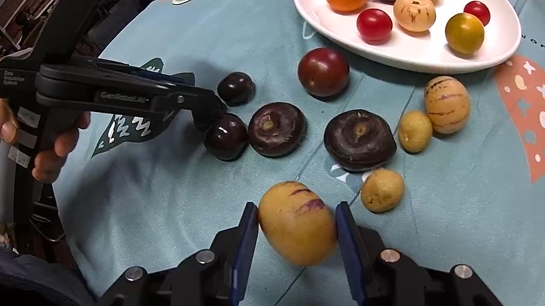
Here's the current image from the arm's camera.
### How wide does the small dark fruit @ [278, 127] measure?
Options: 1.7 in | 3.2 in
1.7 in

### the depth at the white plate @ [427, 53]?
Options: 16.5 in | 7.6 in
7.6 in

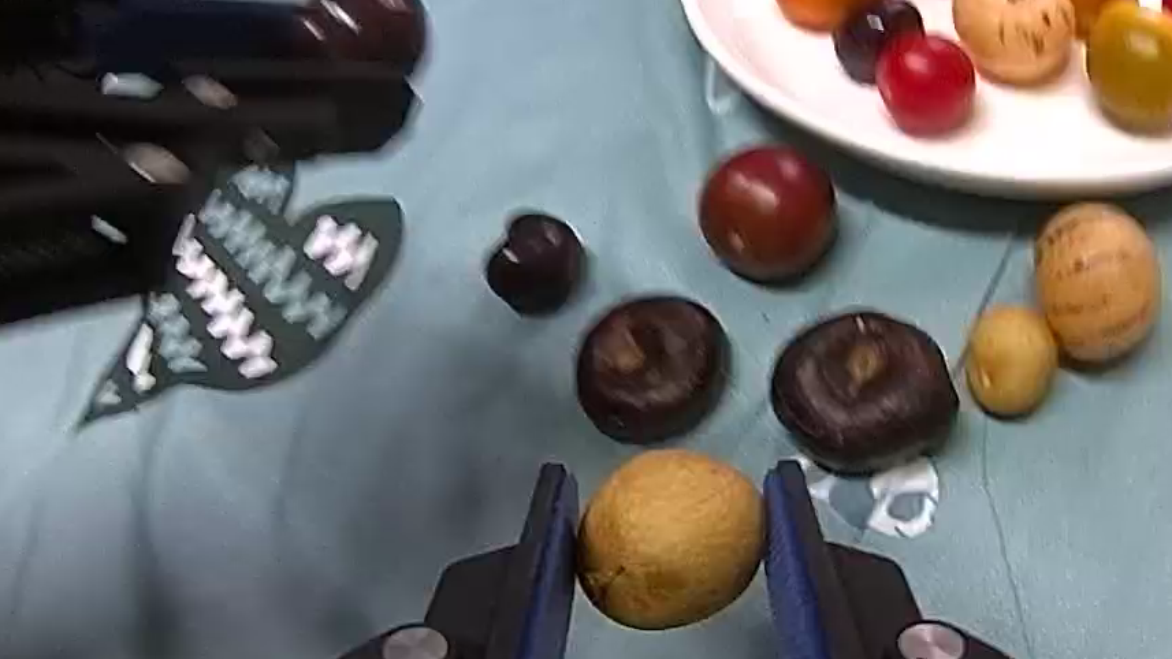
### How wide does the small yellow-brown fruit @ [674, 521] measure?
1.0 in.

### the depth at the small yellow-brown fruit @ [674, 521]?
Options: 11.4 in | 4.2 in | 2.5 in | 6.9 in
4.2 in

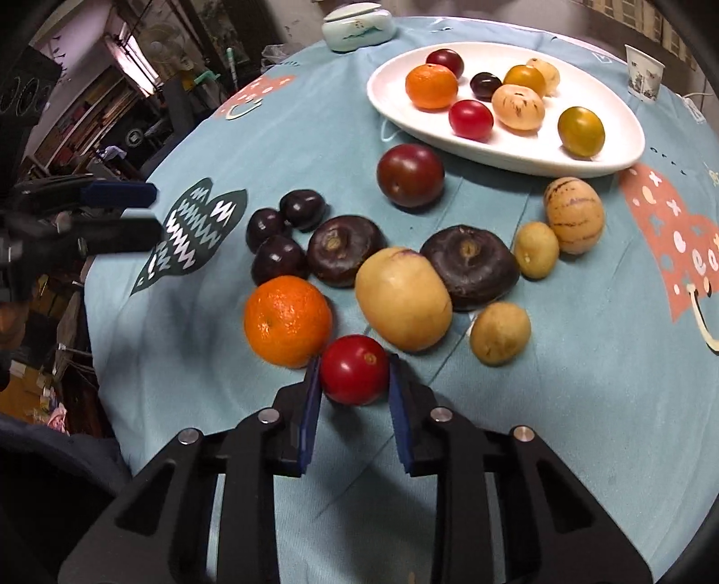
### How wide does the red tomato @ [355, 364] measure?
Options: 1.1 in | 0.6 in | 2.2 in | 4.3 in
1.1 in

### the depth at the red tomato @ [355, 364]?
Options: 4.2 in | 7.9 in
4.2 in

